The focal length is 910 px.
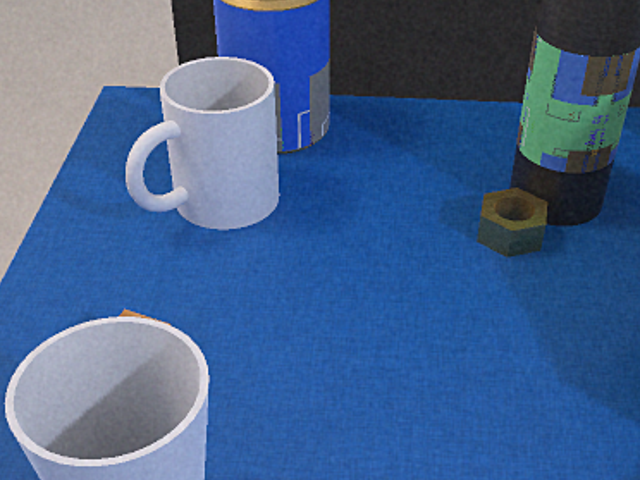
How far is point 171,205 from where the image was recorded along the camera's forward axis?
1.794 ft

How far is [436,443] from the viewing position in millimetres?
431

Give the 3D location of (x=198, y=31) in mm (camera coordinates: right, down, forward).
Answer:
(-127, -217, 964)

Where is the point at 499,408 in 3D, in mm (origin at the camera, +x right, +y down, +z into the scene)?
(90, 84, 448)

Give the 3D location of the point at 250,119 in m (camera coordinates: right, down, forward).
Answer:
(-0.040, -0.068, 0.521)

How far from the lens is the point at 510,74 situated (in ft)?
3.161

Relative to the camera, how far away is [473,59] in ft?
3.137

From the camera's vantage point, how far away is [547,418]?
442 mm

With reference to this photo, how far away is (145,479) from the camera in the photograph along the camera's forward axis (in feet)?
1.057

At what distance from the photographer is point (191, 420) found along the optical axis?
0.324 meters

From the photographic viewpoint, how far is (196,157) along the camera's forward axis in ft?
1.743

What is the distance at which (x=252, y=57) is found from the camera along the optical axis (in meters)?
0.579
